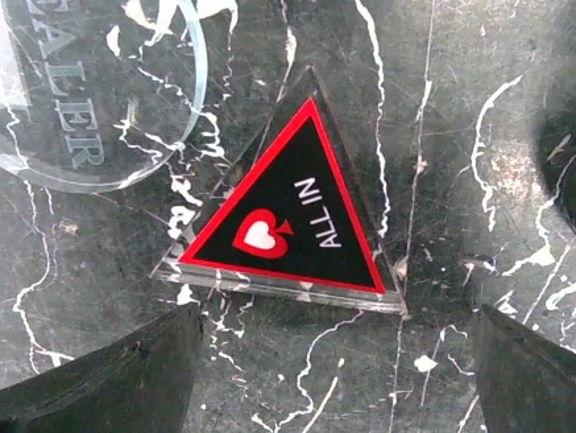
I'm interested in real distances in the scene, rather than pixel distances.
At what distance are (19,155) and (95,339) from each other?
60mm

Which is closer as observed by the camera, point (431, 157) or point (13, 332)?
point (431, 157)

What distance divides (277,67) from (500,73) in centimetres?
5.3

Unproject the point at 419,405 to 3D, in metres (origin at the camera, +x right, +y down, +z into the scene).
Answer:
(0.044, 0.063, 0.165)

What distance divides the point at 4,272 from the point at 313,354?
9.4cm

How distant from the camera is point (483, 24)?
11.6 cm

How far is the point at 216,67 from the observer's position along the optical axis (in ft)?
0.416

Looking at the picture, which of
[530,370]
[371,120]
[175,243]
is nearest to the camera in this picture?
[530,370]

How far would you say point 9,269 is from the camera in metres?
0.157

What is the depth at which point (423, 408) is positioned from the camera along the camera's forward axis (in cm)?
16.6

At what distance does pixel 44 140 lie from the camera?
139mm

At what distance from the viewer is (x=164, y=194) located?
0.142 m

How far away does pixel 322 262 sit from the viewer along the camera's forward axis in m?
0.141

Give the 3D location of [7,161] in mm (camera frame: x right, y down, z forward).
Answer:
(-73, -14, 142)

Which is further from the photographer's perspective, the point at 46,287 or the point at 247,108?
the point at 46,287

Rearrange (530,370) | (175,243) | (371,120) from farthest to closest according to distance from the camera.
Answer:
1. (175,243)
2. (371,120)
3. (530,370)

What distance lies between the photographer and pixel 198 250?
14.2 cm

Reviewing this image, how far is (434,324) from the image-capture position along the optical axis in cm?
15.1

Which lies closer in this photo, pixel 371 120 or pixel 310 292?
pixel 371 120

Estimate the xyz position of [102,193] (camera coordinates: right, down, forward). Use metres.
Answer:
(-0.049, -0.006, 0.144)

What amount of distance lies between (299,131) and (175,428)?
0.080 meters
